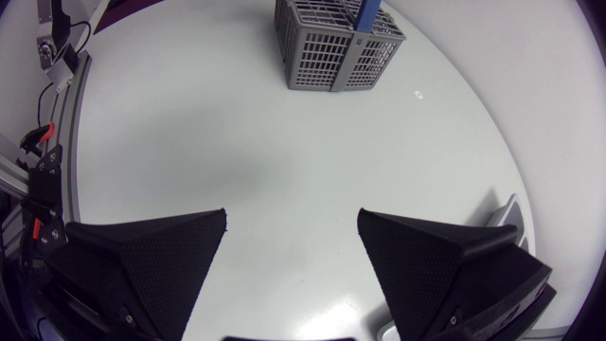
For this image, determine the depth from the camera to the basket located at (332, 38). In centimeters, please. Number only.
22.6

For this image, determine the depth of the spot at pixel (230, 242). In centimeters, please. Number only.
21.7

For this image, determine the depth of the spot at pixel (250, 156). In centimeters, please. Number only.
26.0

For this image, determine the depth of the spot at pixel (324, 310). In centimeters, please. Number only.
19.8

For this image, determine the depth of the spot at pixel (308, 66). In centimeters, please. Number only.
26.7

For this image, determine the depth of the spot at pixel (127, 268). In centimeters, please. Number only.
3.7

